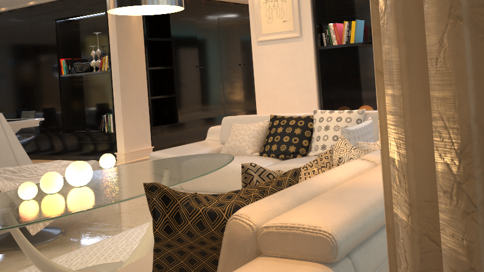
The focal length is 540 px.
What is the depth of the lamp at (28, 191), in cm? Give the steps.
Endpoints: (17, 190), (37, 190)
Actual size ~ 10.4 cm
Size in pixels = 37 - 17 = 20 px
Depth = focal length * actual size / size in pixels = 540 * 10.4 / 20 = 280.8 cm
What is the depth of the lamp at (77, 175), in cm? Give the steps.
Endpoints: (65, 174), (93, 174)
Actual size ~ 15.8 cm
Size in pixels = 93 - 65 = 28 px
Depth = focal length * actual size / size in pixels = 540 * 15.8 / 28 = 304.7 cm
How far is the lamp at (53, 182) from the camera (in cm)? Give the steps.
Endpoints: (39, 182), (63, 182)
Actual size ~ 12.8 cm
Size in pixels = 63 - 39 = 24 px
Depth = focal length * actual size / size in pixels = 540 * 12.8 / 24 = 288.0 cm
